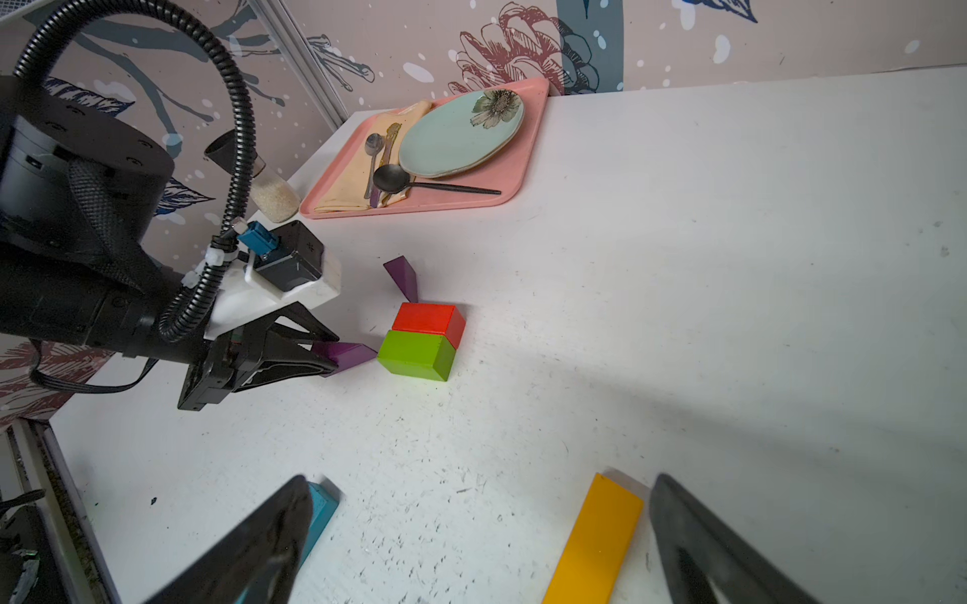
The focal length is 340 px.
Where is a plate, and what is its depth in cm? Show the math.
Position in the image: (468, 129)
Edge pixels: (401, 165), (522, 102)
Span in the image = sqrt((522 - 401)^2 + (165 - 102)^2) = 136 px
Actual span ≈ 19.5 cm
Distance from the camera = focal length * actual span / span in the image = 340 * 19.5 / 136 = 48.8 cm
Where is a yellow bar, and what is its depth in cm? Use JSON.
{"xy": [589, 567], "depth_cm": 19.0}
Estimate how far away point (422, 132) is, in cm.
54.6
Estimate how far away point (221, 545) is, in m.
0.068
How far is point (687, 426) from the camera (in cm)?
22.5
